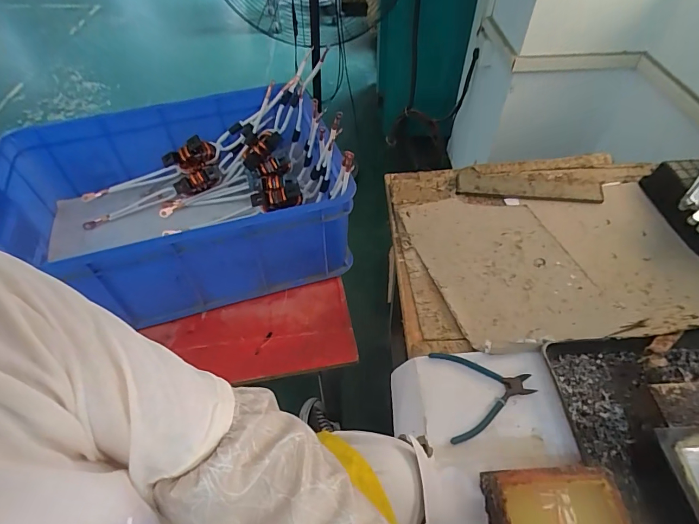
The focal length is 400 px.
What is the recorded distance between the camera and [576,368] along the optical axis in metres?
0.595

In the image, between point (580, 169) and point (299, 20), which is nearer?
point (580, 169)

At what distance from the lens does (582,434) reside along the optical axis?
531 millimetres

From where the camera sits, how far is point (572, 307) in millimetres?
690

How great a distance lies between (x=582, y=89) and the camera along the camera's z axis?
1281 millimetres

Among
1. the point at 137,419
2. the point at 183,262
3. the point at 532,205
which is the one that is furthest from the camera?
the point at 532,205

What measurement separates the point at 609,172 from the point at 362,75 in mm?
2146

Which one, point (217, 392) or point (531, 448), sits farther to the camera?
point (531, 448)

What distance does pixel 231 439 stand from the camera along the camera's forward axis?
0.291 metres

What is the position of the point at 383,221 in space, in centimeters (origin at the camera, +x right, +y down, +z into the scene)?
(15.0, -17.8, 175.2)

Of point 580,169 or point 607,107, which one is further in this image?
point 607,107

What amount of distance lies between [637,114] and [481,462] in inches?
52.63

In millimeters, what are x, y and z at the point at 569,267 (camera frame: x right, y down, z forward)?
(405, 11, 745)

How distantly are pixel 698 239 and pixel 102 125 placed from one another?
4.041 feet

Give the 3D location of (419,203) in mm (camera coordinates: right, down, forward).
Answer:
(151, -127, 869)

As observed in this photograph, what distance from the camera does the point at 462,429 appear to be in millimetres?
535

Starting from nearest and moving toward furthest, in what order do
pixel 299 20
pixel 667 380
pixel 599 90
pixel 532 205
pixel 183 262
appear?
pixel 667 380, pixel 183 262, pixel 532 205, pixel 599 90, pixel 299 20

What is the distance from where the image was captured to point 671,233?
2.571 ft

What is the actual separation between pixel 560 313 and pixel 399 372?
0.304 m

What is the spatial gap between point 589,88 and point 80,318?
150.8 centimetres

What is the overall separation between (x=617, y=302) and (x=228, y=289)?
67.8 cm

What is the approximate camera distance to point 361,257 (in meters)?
1.782

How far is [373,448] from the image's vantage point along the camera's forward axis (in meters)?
0.492
